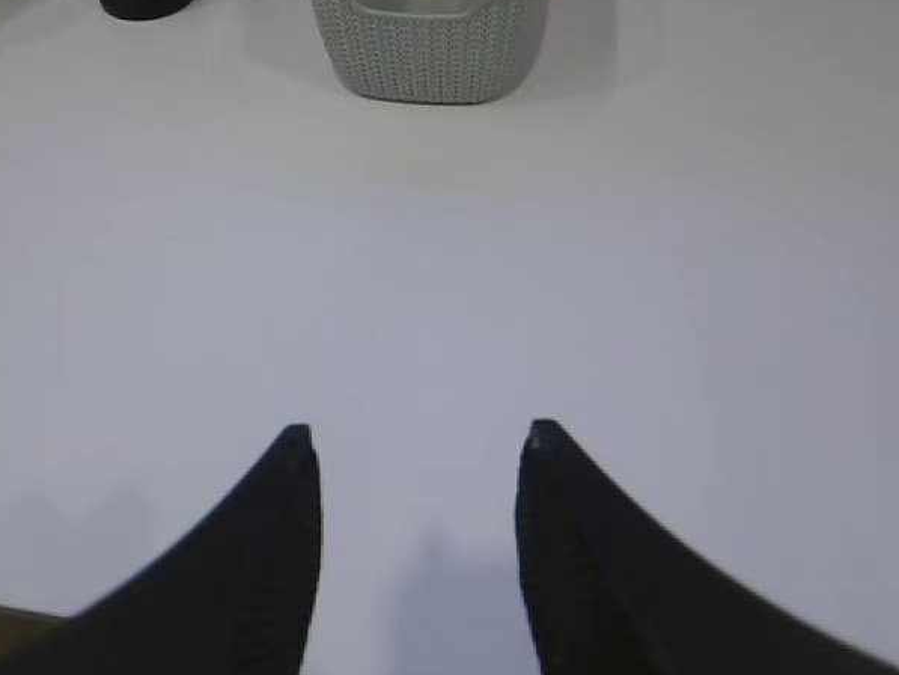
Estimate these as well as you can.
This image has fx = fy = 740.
Tell me if the green woven basket seen at 426,36 is further right than the fingers. True or false? -> true
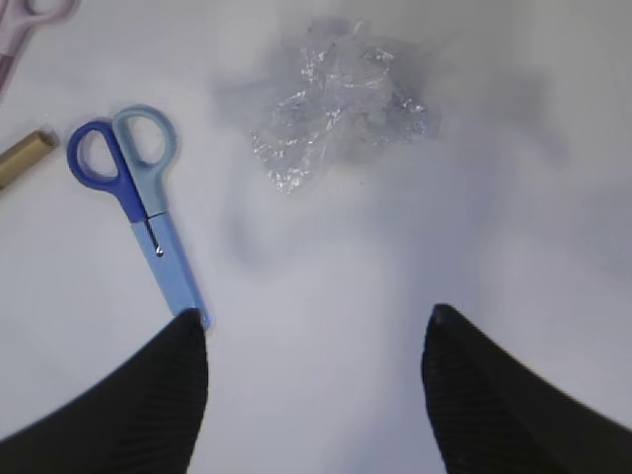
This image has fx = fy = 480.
Tell me if the crumpled plastic sheet seen at 337,98 is further right than the fingers. True or false? -> true
